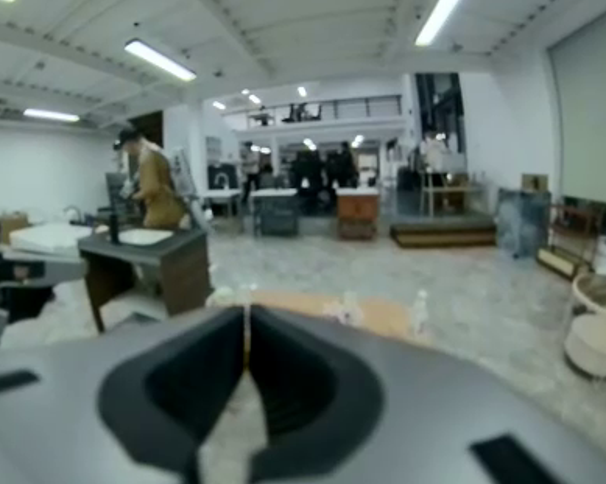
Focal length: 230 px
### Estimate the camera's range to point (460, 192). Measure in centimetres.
Close to 438.7 centimetres.

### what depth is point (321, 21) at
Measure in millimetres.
Estimated at 2031 millimetres.

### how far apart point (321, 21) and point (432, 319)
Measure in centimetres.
It comes to 321.5 centimetres.

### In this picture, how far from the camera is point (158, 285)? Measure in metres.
It's roughly 1.586 metres from the lens.

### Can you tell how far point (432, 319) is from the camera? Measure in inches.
Somewhere near 70.4 inches.

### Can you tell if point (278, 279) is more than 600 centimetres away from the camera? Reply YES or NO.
NO

